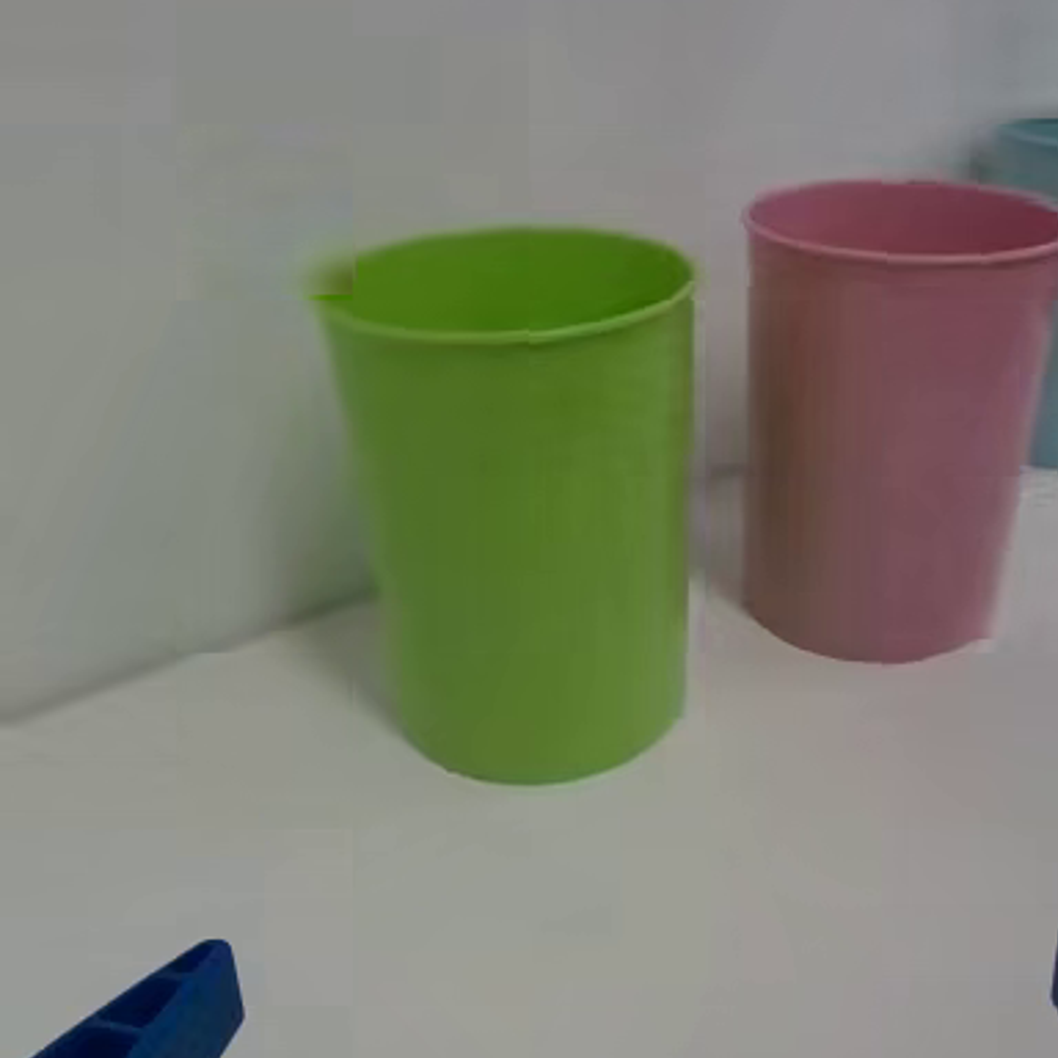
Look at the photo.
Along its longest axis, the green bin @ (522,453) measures 26.3cm.
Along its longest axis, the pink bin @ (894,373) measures 26.5cm.
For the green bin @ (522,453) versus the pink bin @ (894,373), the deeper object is the pink bin.
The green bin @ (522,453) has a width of 13.8cm.
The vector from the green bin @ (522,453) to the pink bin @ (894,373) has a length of 19.2cm.
